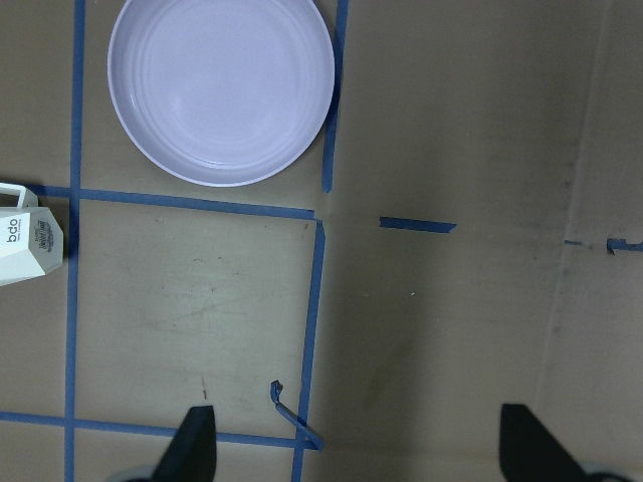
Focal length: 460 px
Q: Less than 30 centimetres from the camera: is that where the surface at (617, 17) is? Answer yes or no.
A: No.
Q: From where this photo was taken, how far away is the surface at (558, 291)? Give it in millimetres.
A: Looks like 464 millimetres.
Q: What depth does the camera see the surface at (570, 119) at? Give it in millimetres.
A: Looks like 440 millimetres.
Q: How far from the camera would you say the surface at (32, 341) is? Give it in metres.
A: Depth: 0.473 metres.
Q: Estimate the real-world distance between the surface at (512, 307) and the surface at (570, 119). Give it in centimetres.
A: Roughly 18.9 centimetres.
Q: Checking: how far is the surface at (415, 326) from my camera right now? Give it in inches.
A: Roughly 18.5 inches.
